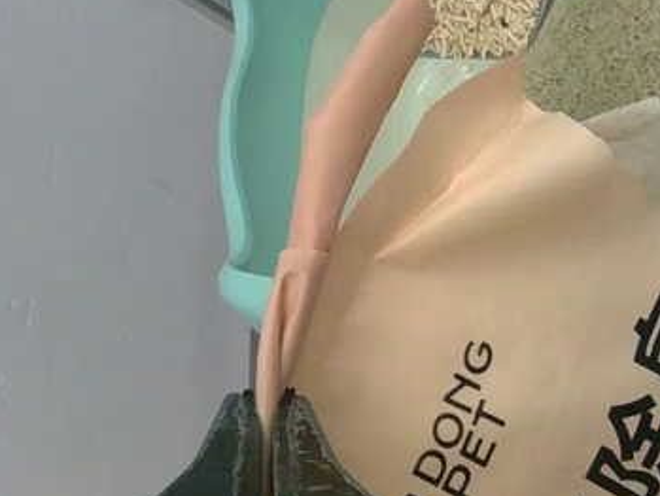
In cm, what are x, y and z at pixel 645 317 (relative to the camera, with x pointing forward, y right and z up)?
(18.0, 6.8, -1.5)

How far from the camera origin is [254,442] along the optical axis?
0.116 m

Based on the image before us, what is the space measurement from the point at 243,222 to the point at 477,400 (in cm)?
26.1

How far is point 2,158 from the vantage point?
567mm

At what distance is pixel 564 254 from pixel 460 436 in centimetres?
4.5

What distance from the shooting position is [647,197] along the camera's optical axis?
0.609 ft

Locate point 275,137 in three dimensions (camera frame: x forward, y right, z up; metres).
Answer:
(0.482, -0.033, 0.064)

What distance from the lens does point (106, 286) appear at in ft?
1.931

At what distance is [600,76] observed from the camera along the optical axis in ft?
1.510

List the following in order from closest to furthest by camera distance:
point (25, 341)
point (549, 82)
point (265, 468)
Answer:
point (265, 468)
point (549, 82)
point (25, 341)

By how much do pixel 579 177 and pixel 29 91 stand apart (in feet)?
1.706

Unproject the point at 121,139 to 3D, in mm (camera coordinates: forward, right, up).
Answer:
(652, -167, 86)

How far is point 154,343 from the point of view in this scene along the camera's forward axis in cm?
59.8

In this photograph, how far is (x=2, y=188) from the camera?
1.833 ft

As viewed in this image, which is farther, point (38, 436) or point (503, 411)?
point (38, 436)

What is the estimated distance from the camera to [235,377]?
25.10 inches

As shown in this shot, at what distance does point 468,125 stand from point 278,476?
9.7 centimetres

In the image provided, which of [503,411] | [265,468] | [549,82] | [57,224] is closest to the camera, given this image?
[265,468]

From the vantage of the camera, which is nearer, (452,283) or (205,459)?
(205,459)

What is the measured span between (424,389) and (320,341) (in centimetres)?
2.3

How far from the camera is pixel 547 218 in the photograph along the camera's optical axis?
0.175m

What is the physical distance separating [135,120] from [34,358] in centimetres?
23.0

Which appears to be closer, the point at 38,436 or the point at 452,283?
the point at 452,283
